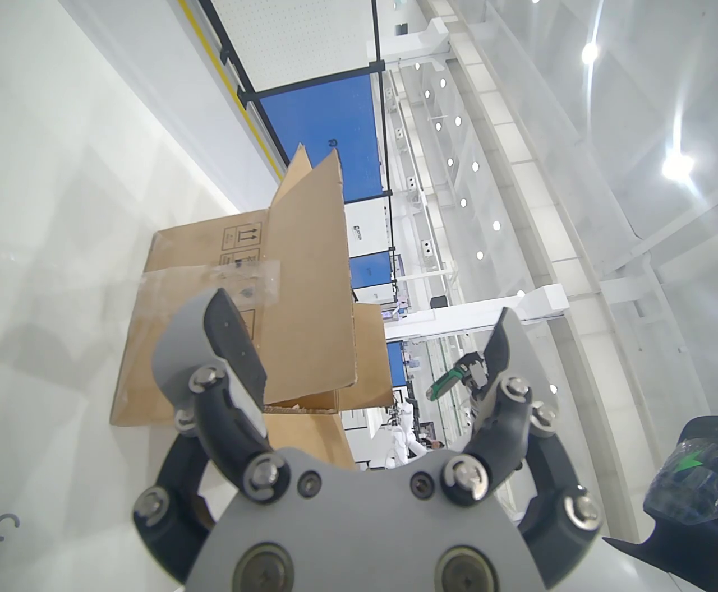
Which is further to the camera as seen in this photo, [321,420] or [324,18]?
[324,18]

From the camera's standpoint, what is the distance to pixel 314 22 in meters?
1.682

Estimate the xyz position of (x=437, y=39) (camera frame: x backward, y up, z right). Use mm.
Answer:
(-5654, 5748, 1604)

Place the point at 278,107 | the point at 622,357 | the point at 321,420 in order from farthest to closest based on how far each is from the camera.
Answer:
the point at 622,357
the point at 278,107
the point at 321,420

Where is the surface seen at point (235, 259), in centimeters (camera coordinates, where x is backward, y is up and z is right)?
(-30.4, 4.2, -14.9)

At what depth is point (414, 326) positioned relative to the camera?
5591 mm

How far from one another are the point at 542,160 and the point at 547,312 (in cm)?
285.0

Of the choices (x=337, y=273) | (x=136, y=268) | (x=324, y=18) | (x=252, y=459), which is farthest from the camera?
(x=324, y=18)

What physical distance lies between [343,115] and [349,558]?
279.0cm

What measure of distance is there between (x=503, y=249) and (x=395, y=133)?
4072 mm

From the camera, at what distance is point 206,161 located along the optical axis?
1512 millimetres

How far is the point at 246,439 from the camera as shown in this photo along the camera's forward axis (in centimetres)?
7.0

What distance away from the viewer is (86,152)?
0.853 ft

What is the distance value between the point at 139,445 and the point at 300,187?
0.331 m

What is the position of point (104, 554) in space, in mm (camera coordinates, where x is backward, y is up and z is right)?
(-210, -233, -237)

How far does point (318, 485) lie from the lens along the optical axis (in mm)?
61

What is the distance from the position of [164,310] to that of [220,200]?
0.294 metres

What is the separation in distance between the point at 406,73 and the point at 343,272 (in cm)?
911.6

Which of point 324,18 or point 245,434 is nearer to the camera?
point 245,434

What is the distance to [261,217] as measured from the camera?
323mm

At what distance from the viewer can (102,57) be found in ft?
0.914

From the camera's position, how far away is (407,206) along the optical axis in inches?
267.23

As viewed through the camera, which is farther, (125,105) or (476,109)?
(476,109)
